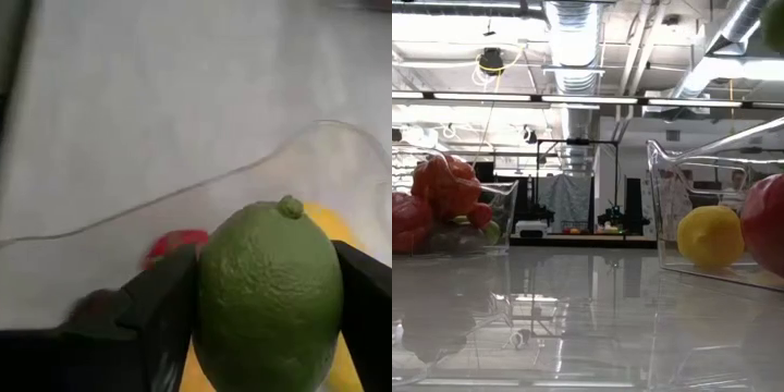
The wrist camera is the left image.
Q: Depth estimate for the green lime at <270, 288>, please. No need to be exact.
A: 0.08 m from the camera.
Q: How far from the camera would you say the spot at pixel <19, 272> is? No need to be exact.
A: It's about 0.33 m away.
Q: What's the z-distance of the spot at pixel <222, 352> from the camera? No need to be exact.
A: Approximately 0.09 m.
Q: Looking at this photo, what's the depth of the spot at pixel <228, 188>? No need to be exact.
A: Roughly 0.33 m.
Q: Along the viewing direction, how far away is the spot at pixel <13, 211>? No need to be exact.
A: Estimated at 0.36 m.
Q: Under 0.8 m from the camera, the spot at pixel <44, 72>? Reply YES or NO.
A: YES.
